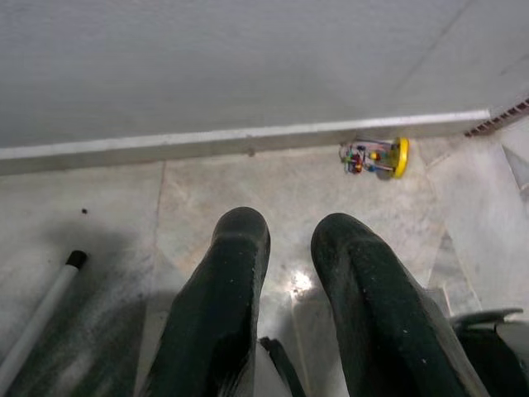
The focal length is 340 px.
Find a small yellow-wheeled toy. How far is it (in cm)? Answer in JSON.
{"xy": [374, 156], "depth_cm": 72.8}
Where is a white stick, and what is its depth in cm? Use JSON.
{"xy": [17, 356], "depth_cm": 52.8}
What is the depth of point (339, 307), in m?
0.08
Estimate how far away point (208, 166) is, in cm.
68.9
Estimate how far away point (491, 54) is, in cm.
47.1
